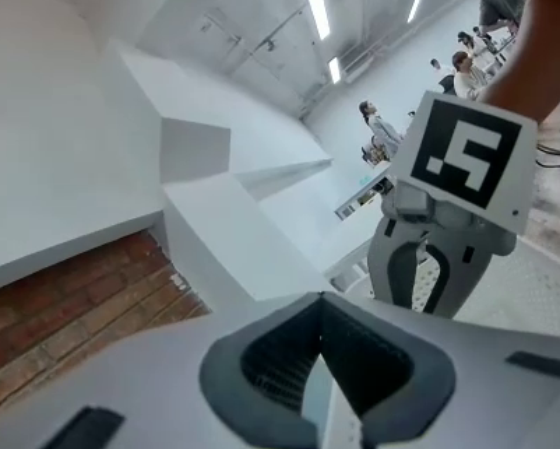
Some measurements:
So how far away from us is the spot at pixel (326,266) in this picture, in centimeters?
117 centimeters
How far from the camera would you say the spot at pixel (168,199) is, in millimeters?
647 millimeters
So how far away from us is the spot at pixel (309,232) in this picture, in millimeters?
1754 millimeters
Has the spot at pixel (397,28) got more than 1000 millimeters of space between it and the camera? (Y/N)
Y
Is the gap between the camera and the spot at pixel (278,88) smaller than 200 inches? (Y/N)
Y
